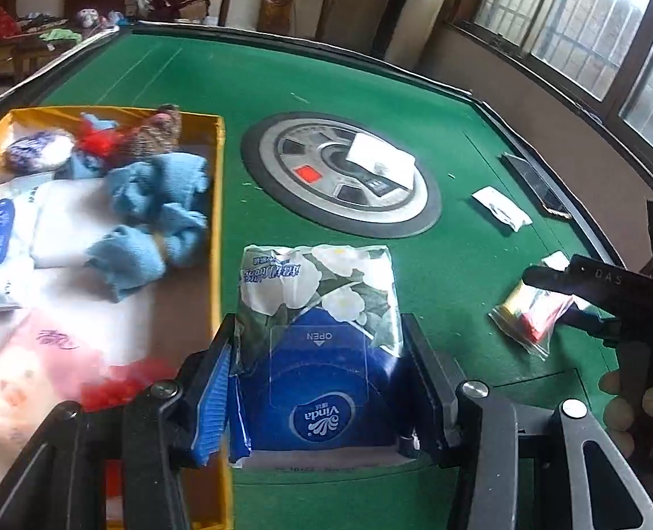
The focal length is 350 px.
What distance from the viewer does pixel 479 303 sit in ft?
0.949

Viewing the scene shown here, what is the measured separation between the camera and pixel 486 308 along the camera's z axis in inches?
11.35

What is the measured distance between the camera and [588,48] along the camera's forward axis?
1074 mm

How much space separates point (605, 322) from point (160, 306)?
364 millimetres

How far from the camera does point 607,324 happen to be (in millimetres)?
246

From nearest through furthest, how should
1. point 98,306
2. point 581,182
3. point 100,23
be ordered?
point 98,306 → point 581,182 → point 100,23

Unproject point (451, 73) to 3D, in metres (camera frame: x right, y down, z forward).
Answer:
(0.766, -1.133, 1.791)

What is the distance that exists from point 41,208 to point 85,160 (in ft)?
0.178

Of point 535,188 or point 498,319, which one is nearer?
point 498,319

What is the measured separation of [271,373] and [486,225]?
358mm

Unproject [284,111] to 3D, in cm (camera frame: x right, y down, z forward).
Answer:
(-5.3, -19.5, 41.9)

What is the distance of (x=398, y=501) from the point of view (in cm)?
16.5

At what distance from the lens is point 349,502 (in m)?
0.159

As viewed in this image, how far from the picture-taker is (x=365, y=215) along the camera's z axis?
32.3 cm

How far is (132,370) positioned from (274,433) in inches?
3.76

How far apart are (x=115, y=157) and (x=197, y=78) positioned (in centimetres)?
26.9

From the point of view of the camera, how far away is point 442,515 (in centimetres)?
16.3

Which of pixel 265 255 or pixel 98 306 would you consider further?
pixel 98 306

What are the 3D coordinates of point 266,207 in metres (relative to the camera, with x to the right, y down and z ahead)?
(-0.051, -0.048, 0.291)

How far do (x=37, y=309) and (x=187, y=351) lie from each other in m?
0.091

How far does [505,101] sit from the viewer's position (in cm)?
142.3

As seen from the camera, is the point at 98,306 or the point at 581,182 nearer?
the point at 98,306

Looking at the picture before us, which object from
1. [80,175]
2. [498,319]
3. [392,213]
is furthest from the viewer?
[392,213]
